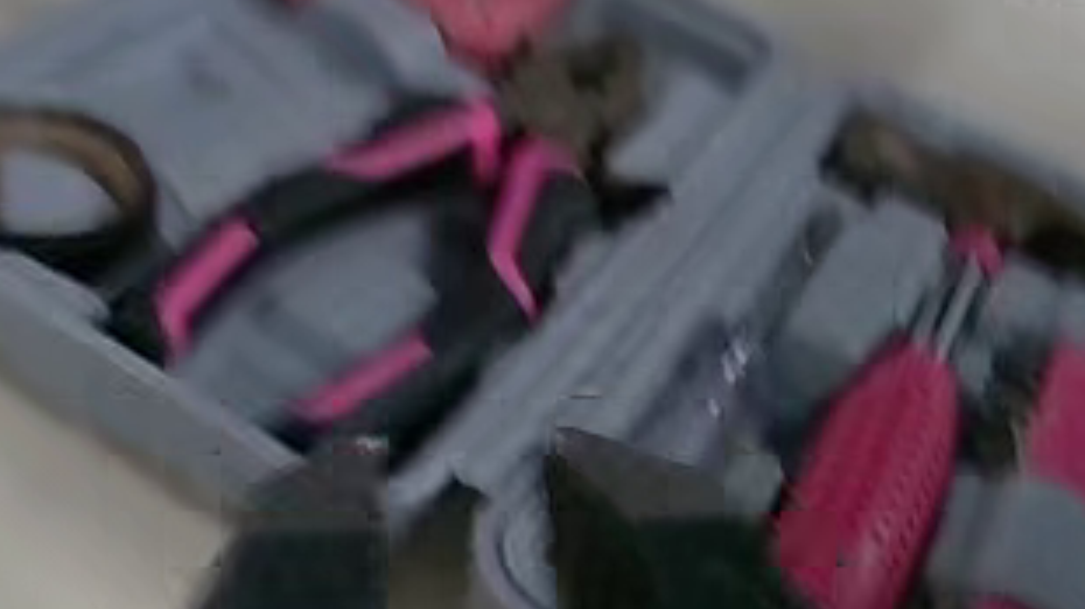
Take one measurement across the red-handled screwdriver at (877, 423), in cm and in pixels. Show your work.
Physical size ≈ 2.2 cm
Edges: (833, 403), (954, 458)
Apparent size = √((954 - 833)² + (458 - 403)²) = 133 px
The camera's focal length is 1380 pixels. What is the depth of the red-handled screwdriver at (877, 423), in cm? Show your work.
Depth = focal length · physical size / apparent size = 1380 · 2.2 / 133 = 22.8 cm
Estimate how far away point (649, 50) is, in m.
0.33
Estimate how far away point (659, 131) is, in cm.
29.0
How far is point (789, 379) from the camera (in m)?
0.25
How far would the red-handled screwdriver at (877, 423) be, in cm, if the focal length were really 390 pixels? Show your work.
Depth = focal length · physical size / apparent size = 390 · 2.2 / 133 = 6.5 cm
